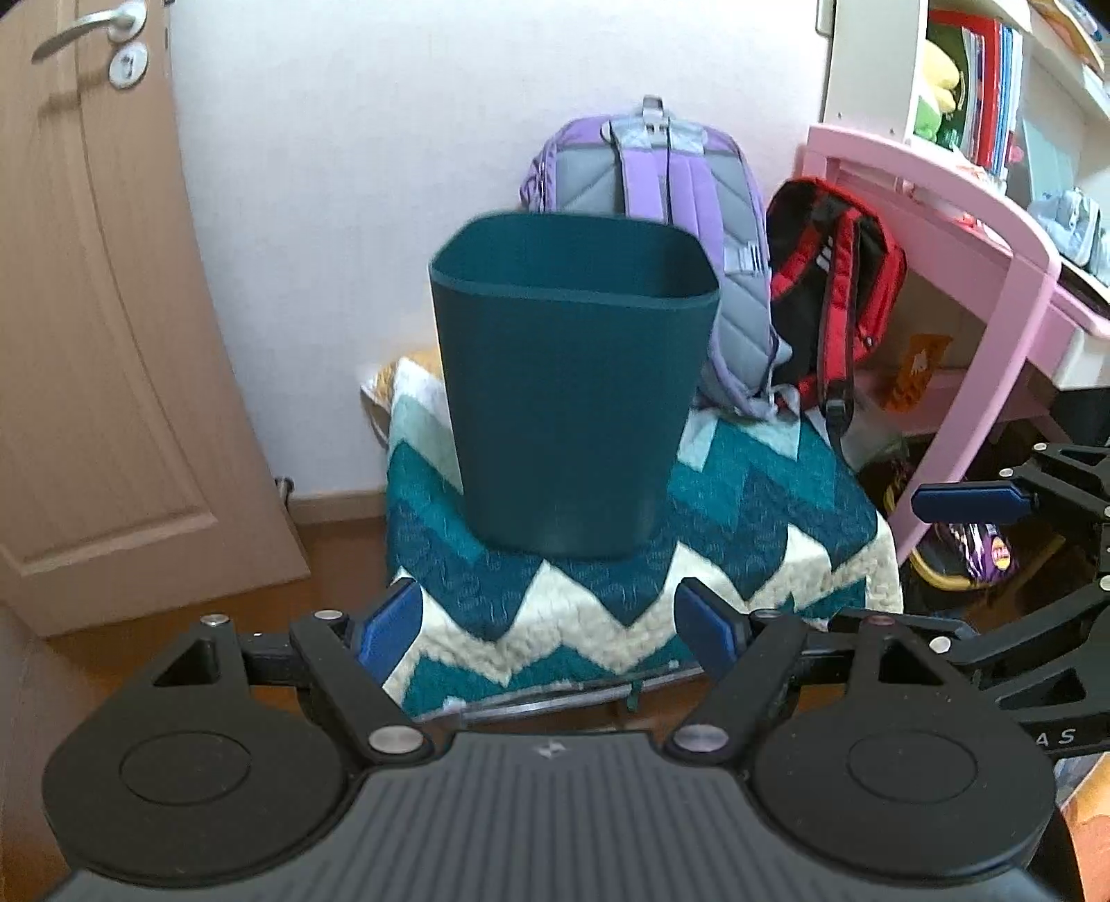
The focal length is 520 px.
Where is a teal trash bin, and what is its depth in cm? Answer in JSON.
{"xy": [569, 388], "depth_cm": 37.6}
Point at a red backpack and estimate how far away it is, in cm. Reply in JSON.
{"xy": [832, 277], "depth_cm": 63.7}
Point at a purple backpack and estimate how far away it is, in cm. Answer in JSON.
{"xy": [666, 180], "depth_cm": 60.6}
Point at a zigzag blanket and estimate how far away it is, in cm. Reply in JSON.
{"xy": [624, 603], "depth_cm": 50.3}
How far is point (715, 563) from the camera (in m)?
0.53
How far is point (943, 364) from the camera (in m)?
1.09
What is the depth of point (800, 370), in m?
0.67
